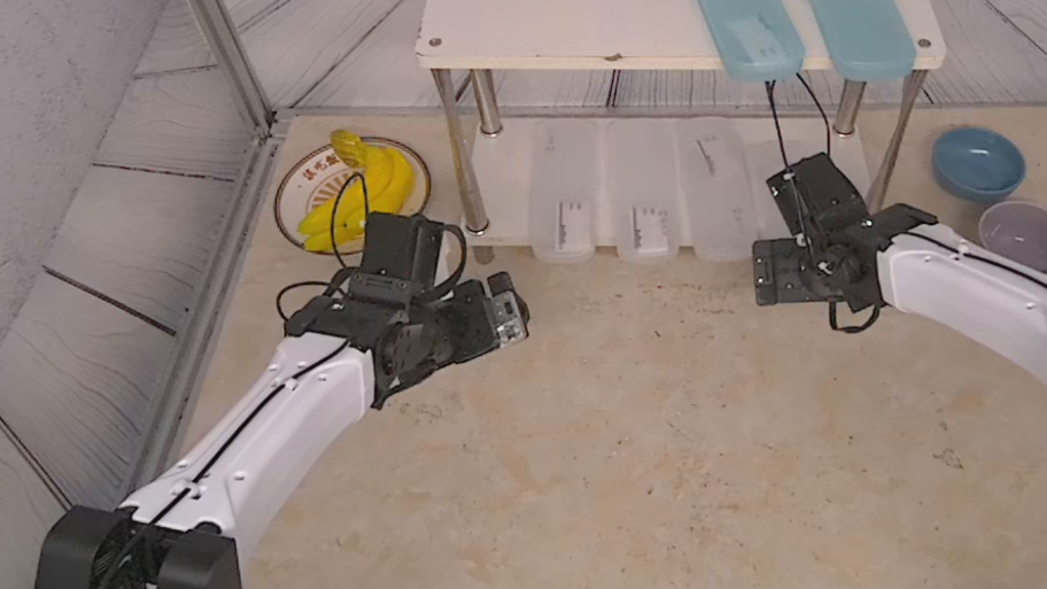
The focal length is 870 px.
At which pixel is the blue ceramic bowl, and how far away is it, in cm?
(976, 162), 114.8 cm
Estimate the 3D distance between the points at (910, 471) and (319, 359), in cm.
63.0
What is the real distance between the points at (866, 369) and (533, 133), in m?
0.495
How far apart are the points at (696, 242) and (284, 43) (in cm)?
63.3
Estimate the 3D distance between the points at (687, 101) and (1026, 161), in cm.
46.5
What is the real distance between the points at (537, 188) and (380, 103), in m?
0.350
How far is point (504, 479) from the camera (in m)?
0.899
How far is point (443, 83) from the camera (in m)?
0.842
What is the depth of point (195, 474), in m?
0.474
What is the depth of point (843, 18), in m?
0.821
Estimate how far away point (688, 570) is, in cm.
83.8
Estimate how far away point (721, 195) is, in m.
1.059
